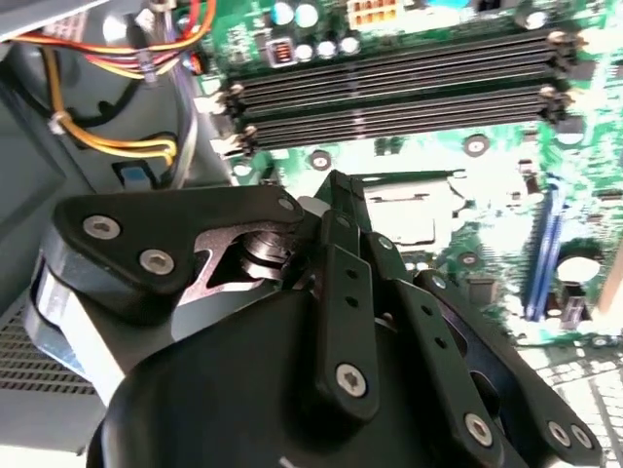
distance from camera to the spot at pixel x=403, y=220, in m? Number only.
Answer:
0.209
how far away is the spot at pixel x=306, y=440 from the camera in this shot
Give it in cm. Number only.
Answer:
6.1
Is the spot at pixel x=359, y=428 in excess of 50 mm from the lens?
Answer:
yes
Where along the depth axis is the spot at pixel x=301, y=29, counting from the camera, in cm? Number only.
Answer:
15.6
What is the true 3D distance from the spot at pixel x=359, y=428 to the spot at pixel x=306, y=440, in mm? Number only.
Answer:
9
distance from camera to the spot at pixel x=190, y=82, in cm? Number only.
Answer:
17.9
